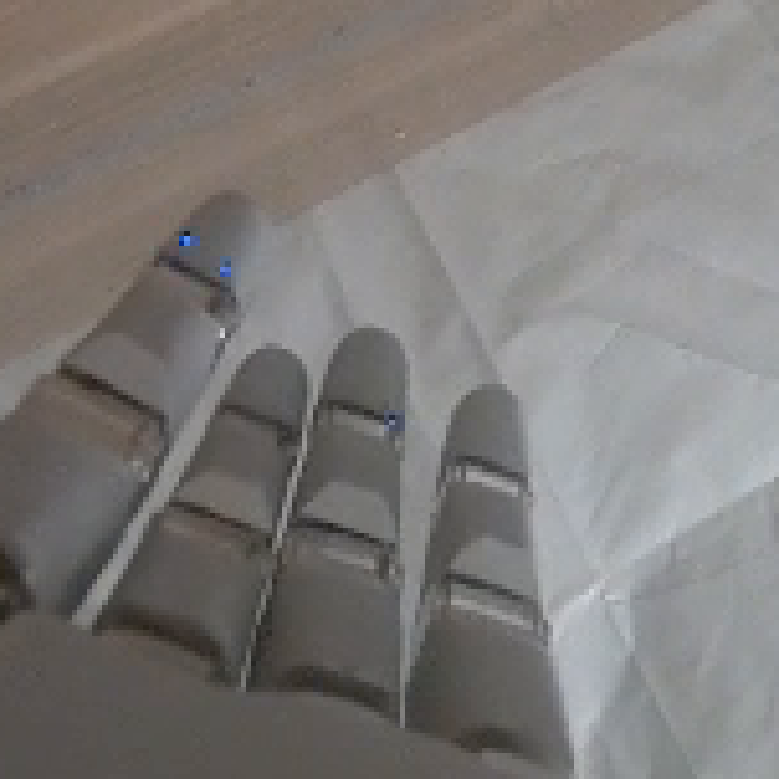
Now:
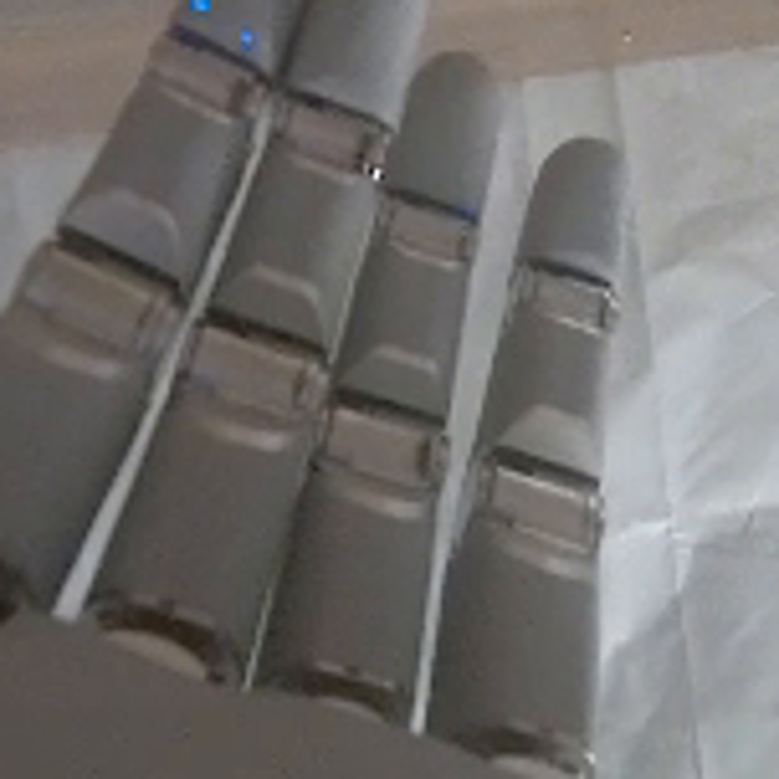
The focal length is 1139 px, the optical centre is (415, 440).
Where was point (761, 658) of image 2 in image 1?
[732, 682]
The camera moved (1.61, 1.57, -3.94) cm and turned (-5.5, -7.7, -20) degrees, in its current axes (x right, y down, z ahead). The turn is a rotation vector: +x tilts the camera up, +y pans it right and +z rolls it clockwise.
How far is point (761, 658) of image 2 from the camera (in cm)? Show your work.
Match in image 1: (732, 682)
Lens distortion: small, but non-square pixels can throw off triangulation
Estimated depth ≈ 64.9 cm
